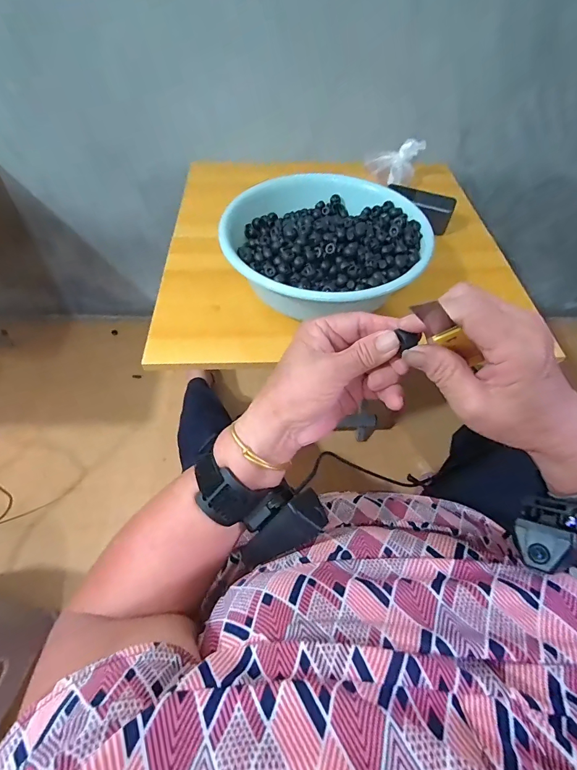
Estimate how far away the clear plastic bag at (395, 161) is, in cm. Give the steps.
Edges: (369, 171), (426, 143)
Actual span ≈ 12.9 cm
Span in the image = sqrt((426 - 369)^2 + (171 - 143)^2) = 64 px
Focal length ≈ 360 px
Depth = focal length * actual span / span in the image = 360 * 12.9 / 64 = 72.6 cm
